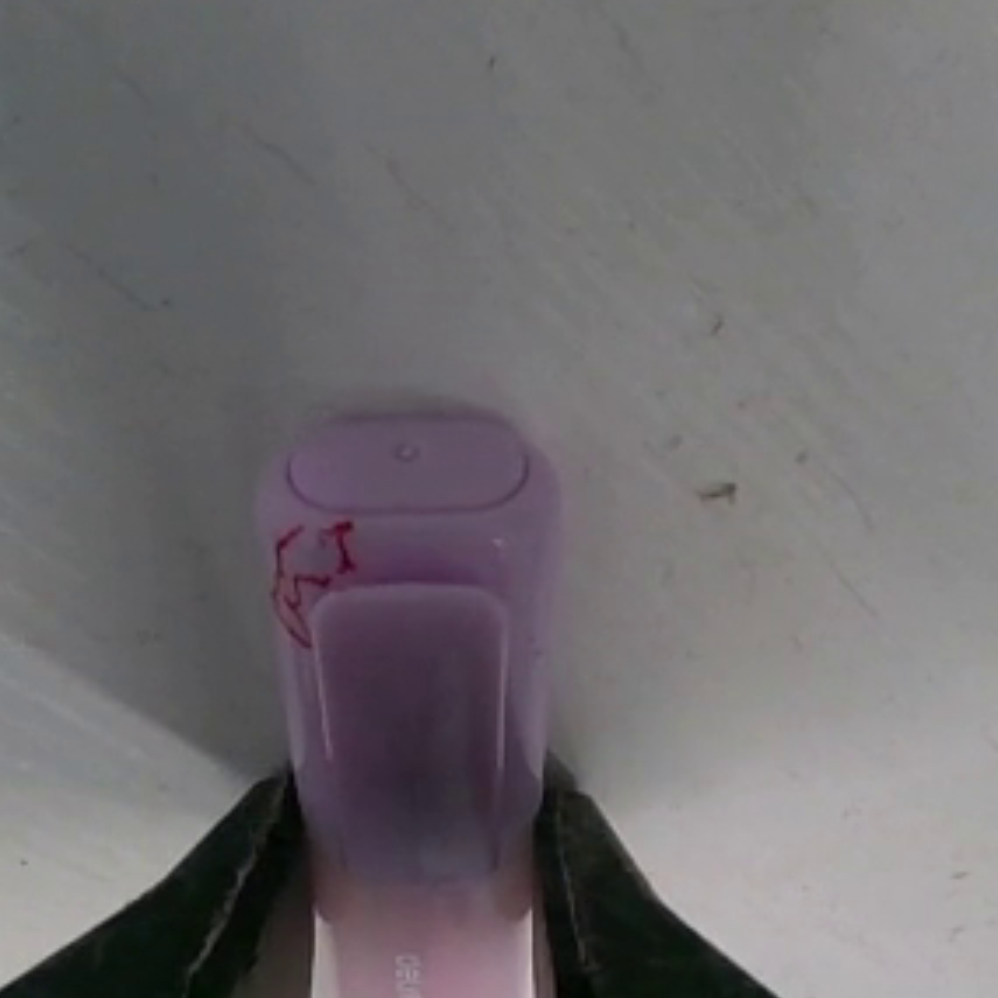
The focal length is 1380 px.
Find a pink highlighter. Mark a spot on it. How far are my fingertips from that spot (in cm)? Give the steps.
Where the fingertips would meet: pixel (428, 816), depth ≈ 14.9 cm
Pink highlighter: pixel (407, 523), depth ≈ 10.4 cm
Ahead = object depth − fingertip depth = 10.4 − 14.9 = -4.5 cm
Right of the fingertips ≈ 0.0 cm
Down from the fingertips ≈ -2.7 cm
Total distance = √(ahead² + right² + down²) = √((-4.5)² + 0.0² + (-2.7)²) = 5.2 cm
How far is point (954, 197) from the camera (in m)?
0.095
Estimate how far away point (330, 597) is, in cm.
10.6
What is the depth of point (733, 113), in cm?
9.1
